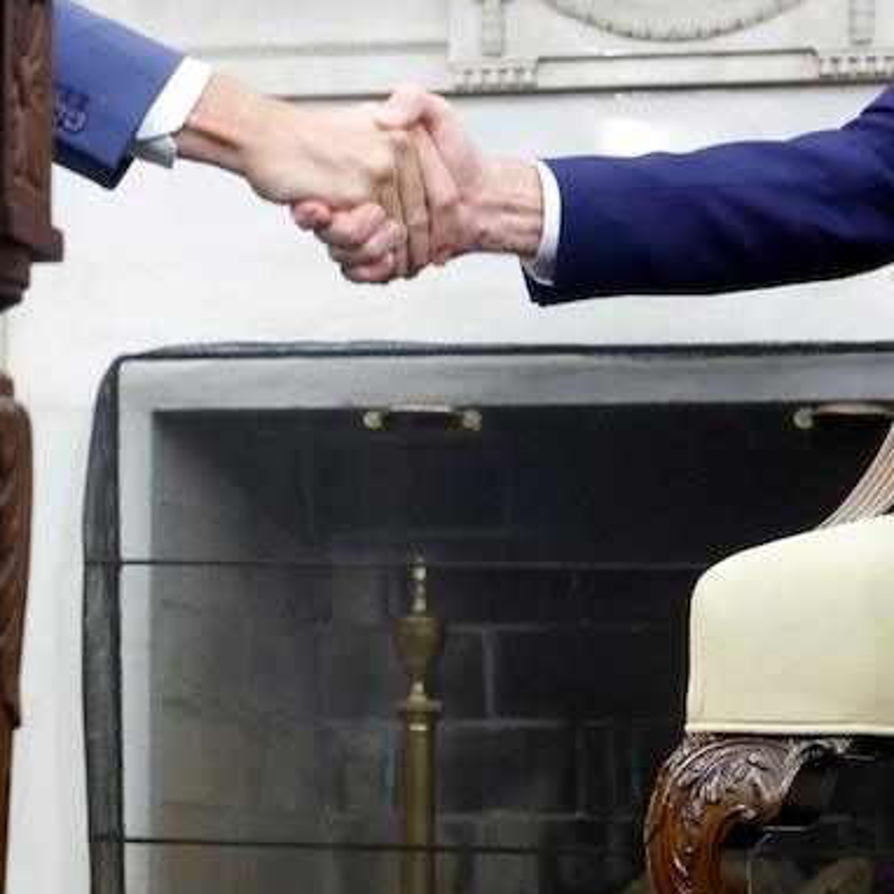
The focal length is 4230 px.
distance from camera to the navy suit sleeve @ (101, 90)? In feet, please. 11.5 feet
